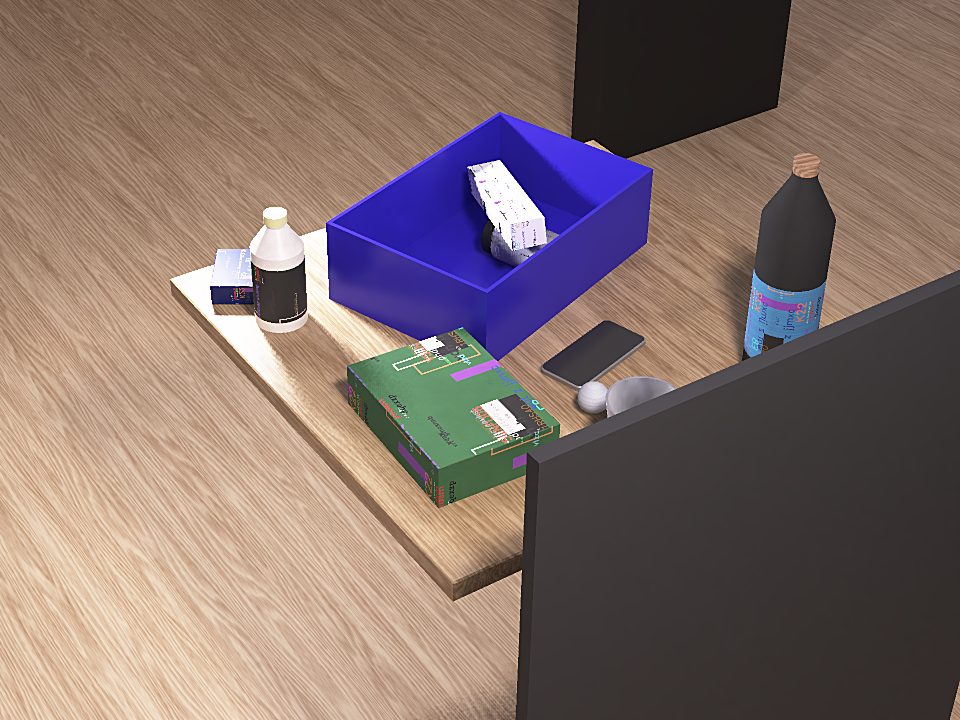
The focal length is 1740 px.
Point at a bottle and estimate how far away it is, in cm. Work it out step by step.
Pixel: (278, 275)
Edges: (274, 207), (281, 332)
Size in the image = √((281 − 274)² + (332 − 207)²) = 125 px
True size ≈ 16.8 cm
Distance = focal length × true size ÷ size in the image = 1740 × 16.8 ÷ 125 = 233.9 cm
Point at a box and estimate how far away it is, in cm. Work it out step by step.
Pixel: (449, 415)
Edges: (394, 456), (500, 365)
Size in the image = √((500 − 394)² + (456 − 365)²) = 140 px
True size ≈ 17.5 cm
Distance = focal length × true size ÷ size in the image = 1740 × 17.5 ÷ 140 = 217.5 cm
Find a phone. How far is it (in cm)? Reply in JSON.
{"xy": [593, 355], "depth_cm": 221.6}
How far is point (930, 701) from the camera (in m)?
2.35
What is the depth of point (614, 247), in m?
2.37
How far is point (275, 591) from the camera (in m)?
2.89
